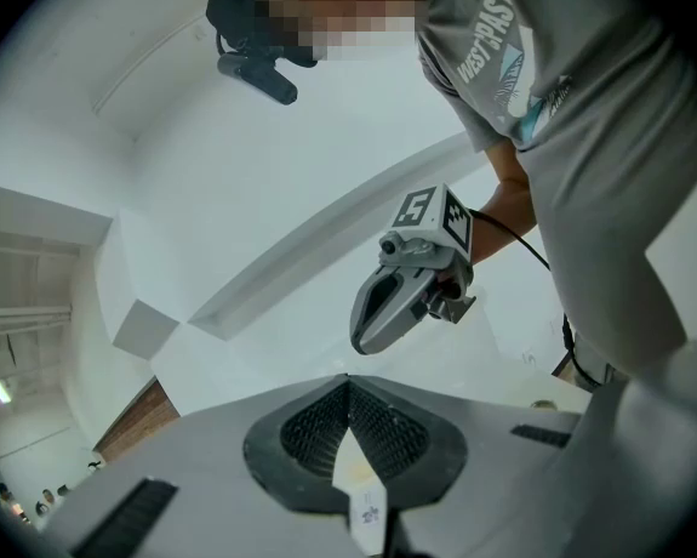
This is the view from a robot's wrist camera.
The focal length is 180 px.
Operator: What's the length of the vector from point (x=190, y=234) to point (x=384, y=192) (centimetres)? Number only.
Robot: 83.2
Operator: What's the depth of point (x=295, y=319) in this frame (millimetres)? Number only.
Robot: 758
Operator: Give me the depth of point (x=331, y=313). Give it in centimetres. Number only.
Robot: 75.8
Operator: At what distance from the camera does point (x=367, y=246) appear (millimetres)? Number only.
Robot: 769
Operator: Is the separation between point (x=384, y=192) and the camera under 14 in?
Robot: no
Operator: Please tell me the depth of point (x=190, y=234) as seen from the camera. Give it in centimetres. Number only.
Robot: 58.0
